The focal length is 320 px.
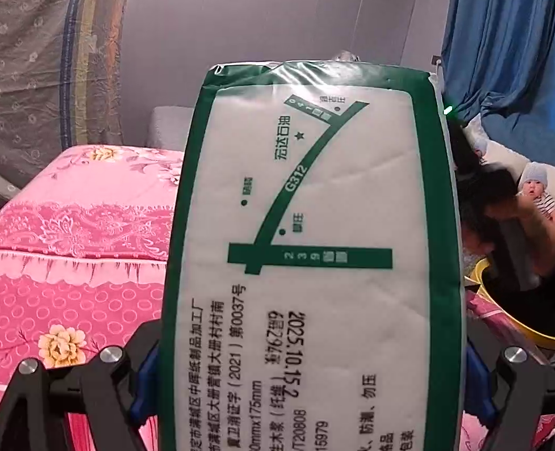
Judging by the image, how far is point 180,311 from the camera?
8.2cm

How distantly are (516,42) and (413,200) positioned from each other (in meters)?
2.265

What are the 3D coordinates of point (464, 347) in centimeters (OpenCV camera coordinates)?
(4.8, 3.3, 7.0)

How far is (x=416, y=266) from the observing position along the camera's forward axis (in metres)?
0.077

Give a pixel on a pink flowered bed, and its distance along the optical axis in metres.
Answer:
[53,280], 0.283 metres

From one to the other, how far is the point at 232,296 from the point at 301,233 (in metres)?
0.024

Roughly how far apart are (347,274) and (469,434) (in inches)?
9.68

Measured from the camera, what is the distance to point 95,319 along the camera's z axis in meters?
0.258

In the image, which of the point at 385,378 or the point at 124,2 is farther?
the point at 124,2

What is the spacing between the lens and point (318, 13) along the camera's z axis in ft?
6.366

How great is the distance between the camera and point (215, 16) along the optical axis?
1702 mm

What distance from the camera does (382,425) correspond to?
0.219 feet

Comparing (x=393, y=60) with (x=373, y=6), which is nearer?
(x=373, y=6)

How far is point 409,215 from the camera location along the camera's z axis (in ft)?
0.265

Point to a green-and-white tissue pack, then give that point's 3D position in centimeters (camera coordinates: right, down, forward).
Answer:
[309,280], at (0.8, 1.4, 8.0)

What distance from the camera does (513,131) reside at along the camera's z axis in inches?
53.20

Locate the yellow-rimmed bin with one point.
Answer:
[540, 336]

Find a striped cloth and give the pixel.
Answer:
[17, 59]

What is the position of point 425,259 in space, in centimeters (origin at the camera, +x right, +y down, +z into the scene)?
(3.8, 0.9, 7.7)

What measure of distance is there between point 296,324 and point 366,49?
2.681 metres

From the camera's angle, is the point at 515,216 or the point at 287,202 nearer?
the point at 287,202
